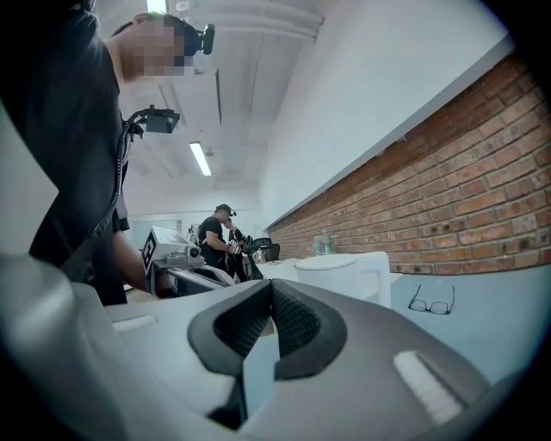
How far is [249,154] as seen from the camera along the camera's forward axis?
305.5 centimetres

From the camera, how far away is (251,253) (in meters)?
1.844

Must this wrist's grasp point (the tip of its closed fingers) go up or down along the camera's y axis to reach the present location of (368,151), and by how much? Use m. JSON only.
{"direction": "up", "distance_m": 0.410}

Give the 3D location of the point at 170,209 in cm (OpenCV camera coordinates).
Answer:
(-325.4, -16.9, 352.7)

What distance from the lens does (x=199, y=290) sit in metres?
0.146

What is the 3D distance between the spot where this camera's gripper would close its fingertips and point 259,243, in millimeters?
1902

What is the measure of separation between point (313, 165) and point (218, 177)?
3.604m

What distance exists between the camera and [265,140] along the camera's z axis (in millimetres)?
2649

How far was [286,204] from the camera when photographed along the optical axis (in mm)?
1876

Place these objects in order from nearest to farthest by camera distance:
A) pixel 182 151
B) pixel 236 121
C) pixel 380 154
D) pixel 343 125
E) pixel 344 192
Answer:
pixel 380 154
pixel 343 125
pixel 344 192
pixel 236 121
pixel 182 151

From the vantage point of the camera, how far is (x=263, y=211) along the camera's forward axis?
11.434 feet

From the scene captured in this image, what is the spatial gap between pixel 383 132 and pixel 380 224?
51.6 cm

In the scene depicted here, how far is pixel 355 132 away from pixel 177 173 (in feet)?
15.356

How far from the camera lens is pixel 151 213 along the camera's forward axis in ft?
10.950

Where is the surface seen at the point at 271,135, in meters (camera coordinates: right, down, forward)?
(-0.029, -1.650, 2.459)

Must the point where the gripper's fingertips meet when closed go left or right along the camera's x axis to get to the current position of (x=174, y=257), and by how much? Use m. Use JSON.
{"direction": "left", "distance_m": 0.154}

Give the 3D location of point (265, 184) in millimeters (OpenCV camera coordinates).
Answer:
(-185, -755, 3180)

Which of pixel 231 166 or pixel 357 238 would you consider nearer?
pixel 357 238

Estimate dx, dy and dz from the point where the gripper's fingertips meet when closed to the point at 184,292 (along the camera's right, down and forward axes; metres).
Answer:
(-0.119, 0.058, 0.042)

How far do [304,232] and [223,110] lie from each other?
7.920ft

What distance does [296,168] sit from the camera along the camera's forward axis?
1.490 m

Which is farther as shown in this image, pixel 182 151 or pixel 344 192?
pixel 182 151

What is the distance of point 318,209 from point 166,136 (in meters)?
3.315

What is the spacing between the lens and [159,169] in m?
3.222

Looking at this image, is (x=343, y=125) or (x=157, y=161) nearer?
(x=343, y=125)

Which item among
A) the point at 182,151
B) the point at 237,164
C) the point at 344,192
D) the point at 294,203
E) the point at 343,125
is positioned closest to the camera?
the point at 343,125

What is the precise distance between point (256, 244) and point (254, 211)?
2208 mm
